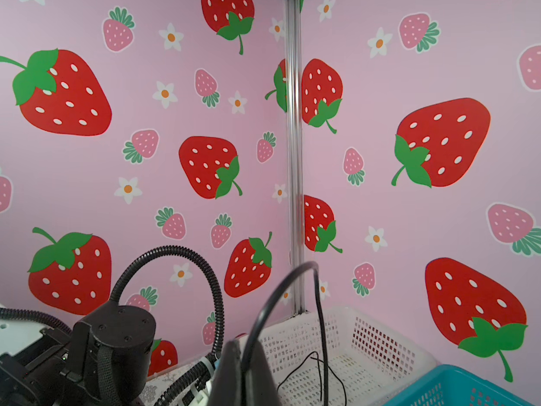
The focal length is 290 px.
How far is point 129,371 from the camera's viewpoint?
245mm

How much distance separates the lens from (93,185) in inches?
24.98

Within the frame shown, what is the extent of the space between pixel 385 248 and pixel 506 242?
24.6cm

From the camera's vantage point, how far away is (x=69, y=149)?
59.8 cm

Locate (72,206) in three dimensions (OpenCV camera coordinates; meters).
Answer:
(-0.447, 0.006, 0.612)

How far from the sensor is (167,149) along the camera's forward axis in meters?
0.726

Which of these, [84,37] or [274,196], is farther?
[274,196]

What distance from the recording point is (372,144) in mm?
765

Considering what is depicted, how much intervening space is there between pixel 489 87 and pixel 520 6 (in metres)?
0.120

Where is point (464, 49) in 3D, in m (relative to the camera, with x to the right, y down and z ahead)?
(0.369, -0.277, 0.585)

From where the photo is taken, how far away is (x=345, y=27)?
78.1 cm

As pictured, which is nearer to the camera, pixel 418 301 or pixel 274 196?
pixel 418 301

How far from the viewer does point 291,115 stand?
0.940 m

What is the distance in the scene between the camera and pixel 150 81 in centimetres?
68.3

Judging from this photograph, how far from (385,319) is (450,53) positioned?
1.948 feet

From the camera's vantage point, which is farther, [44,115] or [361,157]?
[361,157]

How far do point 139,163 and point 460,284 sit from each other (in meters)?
0.757
